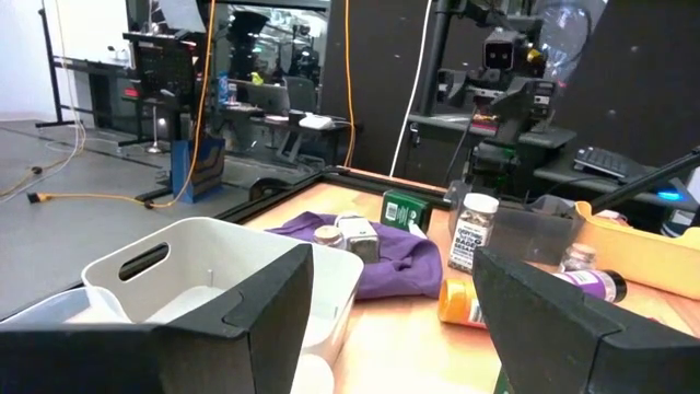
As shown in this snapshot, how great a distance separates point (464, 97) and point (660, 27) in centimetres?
232.1

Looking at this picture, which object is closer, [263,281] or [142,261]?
[263,281]

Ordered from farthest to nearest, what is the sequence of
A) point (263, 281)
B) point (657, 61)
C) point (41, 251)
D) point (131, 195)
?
point (131, 195), point (657, 61), point (41, 251), point (263, 281)

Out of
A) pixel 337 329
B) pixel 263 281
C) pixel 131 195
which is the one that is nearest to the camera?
pixel 263 281

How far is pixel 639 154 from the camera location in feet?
7.254

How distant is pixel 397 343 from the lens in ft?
1.163

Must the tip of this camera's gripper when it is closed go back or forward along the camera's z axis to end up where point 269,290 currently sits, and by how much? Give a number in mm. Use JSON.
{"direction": "back", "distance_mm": 35}

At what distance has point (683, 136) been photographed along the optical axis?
214.9 centimetres

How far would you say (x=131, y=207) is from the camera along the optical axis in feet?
8.286

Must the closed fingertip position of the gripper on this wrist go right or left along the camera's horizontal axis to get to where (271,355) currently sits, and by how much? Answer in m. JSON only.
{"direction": "left", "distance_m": 0.027}

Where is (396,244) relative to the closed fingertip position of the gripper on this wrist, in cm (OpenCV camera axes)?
(5.2, 4.4, 40.4)

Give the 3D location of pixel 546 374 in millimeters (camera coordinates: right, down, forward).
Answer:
(39, 35, 71)

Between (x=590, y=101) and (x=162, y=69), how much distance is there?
105.42 inches

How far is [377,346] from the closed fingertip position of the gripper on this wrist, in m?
0.268

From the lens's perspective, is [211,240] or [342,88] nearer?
[211,240]

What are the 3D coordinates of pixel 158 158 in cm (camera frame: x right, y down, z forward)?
(-205.3, -44.9, 370.2)

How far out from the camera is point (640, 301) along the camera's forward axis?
48.9cm

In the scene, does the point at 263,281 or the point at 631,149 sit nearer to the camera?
the point at 263,281

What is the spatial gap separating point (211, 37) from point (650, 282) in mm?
2415

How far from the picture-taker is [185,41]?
2100 mm

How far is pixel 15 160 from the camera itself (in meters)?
3.088

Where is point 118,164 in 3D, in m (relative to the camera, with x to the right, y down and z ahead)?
(-2.237, -0.344, 3.347)

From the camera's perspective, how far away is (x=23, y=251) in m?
1.858

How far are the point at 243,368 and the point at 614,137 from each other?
9.091 feet

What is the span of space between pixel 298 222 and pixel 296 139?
8.361 ft

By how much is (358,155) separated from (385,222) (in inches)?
91.59

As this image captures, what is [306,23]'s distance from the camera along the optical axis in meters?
3.311
